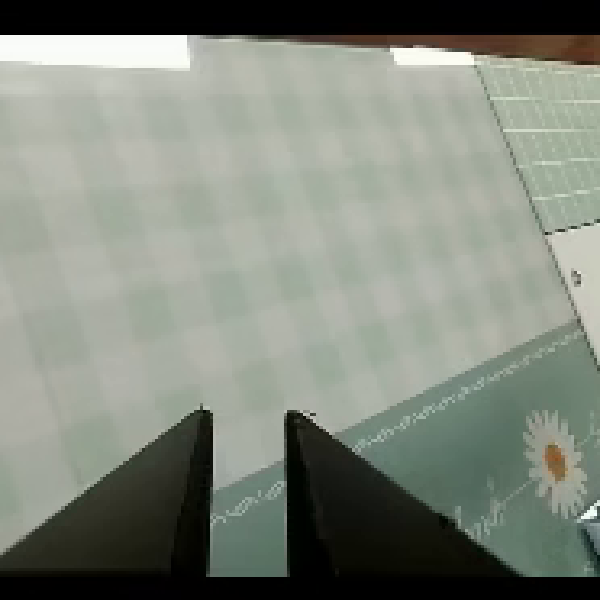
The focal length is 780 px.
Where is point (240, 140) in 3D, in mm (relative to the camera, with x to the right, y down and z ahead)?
(-52, -139, 676)

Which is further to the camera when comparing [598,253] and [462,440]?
[598,253]

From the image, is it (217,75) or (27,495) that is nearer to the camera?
(27,495)

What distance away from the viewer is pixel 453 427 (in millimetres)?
748

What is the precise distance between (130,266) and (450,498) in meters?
0.365

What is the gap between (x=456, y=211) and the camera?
876mm

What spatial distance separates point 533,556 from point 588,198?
0.561m

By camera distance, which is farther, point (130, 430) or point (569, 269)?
point (569, 269)

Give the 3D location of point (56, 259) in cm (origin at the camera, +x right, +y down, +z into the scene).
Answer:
(-16.4, -2.7, 51.7)

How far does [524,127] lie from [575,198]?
12.6cm

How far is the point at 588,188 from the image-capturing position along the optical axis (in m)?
1.134

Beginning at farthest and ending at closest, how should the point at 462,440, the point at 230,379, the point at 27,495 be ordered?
the point at 462,440
the point at 230,379
the point at 27,495

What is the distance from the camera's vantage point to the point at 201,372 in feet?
1.860

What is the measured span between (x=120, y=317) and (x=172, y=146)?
6.32 inches

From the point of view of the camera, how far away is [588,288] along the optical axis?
1.035m

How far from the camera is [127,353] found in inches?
20.85

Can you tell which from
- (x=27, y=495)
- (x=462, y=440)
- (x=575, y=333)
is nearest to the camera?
(x=27, y=495)

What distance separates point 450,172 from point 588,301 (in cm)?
28.3

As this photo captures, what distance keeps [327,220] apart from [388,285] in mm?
90

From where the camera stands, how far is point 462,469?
0.737 metres

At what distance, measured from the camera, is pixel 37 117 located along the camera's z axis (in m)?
0.541

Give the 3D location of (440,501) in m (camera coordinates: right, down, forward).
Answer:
(0.126, 0.182, 0.700)

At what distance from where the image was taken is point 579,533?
0.835m
